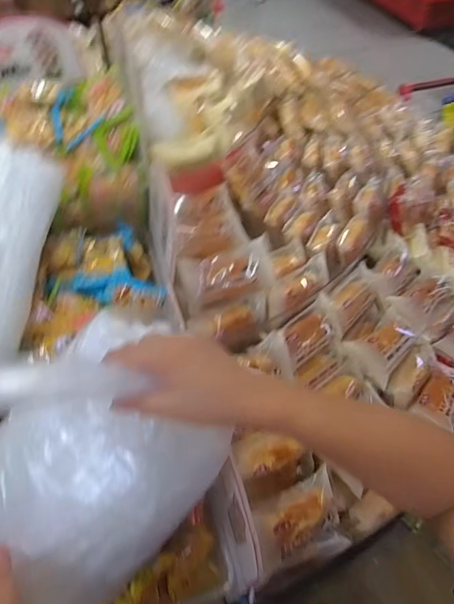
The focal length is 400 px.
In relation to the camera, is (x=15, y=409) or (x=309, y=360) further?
(x=309, y=360)

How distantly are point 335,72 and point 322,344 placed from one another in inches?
46.81

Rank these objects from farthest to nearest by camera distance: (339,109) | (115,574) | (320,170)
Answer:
(339,109) → (320,170) → (115,574)

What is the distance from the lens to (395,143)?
108.3 centimetres

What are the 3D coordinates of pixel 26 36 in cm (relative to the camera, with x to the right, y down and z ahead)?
(-38.1, -50.5, 76.6)

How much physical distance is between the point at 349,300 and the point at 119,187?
44.6cm

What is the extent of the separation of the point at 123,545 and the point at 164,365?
0.223m

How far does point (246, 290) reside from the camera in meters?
0.634

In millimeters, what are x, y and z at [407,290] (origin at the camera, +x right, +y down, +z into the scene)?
(348, -23, 775)

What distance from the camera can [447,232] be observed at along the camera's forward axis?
0.890 meters

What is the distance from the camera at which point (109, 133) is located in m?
0.730

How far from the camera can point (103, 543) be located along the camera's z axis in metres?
0.404

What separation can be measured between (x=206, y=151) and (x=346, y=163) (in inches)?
15.03

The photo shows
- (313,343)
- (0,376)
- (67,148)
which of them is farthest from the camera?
(67,148)

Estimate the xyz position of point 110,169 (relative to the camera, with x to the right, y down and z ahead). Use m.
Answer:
(-0.203, -0.231, 0.701)

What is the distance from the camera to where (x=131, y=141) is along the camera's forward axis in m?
0.735

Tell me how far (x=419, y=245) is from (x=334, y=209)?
195mm

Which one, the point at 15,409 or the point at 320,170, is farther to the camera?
the point at 320,170

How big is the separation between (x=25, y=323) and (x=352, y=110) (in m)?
1.044

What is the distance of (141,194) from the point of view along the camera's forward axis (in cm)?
73.9

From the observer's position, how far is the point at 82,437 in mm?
401

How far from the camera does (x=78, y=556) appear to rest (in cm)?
40.7

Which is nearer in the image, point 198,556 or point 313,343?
point 198,556
